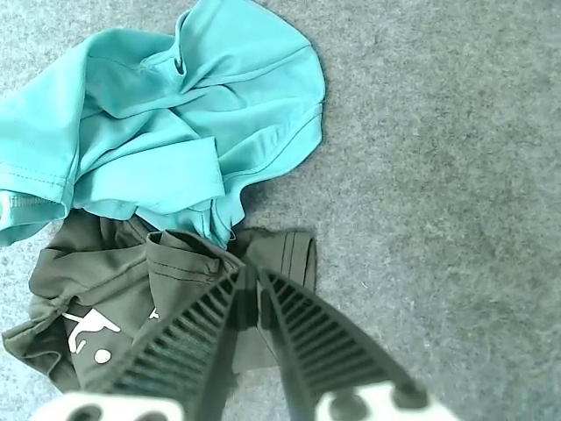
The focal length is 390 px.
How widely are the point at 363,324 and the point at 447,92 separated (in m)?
0.186

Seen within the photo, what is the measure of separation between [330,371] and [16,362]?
0.339 m

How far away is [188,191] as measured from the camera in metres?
0.260

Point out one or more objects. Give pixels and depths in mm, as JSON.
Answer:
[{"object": "crumpled dark olive shirt", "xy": [106, 303], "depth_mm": 270}, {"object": "crumpled teal shirt", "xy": [174, 131], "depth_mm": 300}]

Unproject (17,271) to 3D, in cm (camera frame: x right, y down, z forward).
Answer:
(-21.9, 5.0, 33.2)

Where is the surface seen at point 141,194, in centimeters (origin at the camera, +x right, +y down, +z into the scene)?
(-9.2, -1.1, 26.6)

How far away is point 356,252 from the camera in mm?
297

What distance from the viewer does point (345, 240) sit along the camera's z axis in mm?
299

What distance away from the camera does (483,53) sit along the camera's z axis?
303mm

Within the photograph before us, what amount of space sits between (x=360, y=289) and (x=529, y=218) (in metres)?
0.130

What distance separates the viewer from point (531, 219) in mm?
284

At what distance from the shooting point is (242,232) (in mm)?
300

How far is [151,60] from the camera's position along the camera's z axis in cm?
30.6

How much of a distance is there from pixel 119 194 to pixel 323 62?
185 mm

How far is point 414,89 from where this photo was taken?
0.306 metres

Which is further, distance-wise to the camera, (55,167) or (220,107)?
(220,107)

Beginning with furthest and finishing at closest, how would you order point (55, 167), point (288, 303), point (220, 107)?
point (220, 107), point (55, 167), point (288, 303)

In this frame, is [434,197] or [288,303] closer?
[288,303]
